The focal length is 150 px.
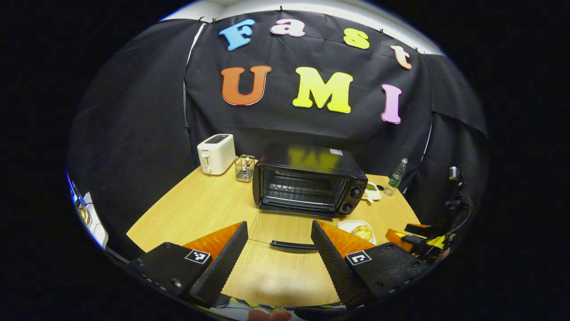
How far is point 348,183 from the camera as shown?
0.345m

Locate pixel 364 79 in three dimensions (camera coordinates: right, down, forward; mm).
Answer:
(447, -536, 566)

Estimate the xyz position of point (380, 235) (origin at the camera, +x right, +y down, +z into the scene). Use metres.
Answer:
(0.319, 0.268, 0.338)

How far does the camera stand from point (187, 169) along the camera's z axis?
0.833 metres

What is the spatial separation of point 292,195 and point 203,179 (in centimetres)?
39.0

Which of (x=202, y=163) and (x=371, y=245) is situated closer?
(x=371, y=245)

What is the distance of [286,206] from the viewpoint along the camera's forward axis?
0.427 m

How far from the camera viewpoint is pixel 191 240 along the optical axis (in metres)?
0.281

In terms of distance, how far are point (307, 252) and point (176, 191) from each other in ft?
1.746

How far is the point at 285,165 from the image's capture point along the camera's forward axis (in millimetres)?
366

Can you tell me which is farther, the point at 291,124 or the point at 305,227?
the point at 291,124

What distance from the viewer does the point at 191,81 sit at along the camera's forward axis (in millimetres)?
587

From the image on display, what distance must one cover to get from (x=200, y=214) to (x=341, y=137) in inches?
30.56

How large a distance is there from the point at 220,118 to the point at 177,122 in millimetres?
295

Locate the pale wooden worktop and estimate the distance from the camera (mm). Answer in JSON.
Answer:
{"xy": [196, 209], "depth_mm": 390}

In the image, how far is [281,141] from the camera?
78.6cm

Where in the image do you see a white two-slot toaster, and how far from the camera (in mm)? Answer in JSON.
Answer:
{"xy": [216, 153], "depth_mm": 529}

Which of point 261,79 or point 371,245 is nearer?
point 371,245

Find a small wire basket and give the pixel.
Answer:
(245, 168)

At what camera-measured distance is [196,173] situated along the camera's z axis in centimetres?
58.0
